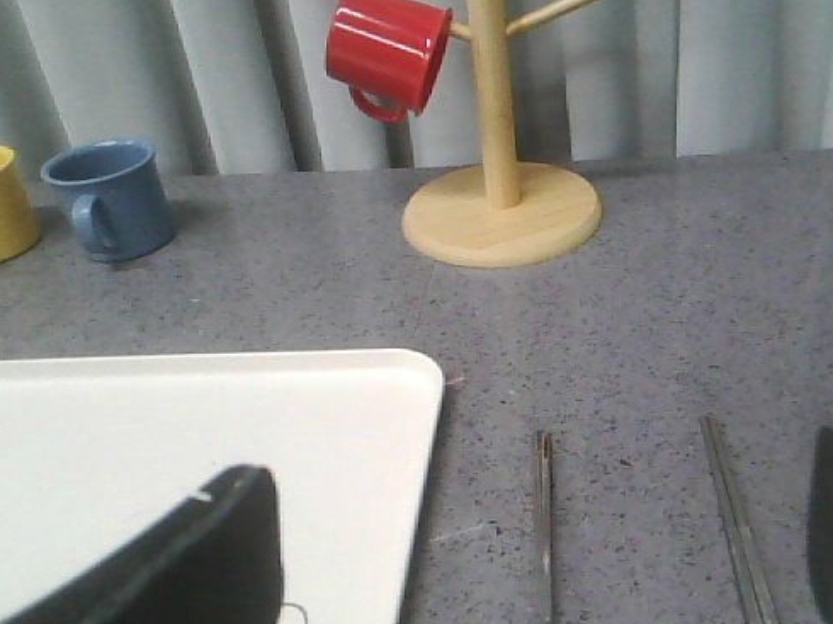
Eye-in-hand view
[request] With 12 o'clock as straight ahead, which is closer to the direction of the white plate at column 106, row 441 for a viewer at the camera looking where it looks: 9 o'clock or 3 o'clock?
[reply] 9 o'clock
[request] Suppose the lens faces south horizontally: is the white plate at column 106, row 441 more to the east or west of the image centre?
[reply] east
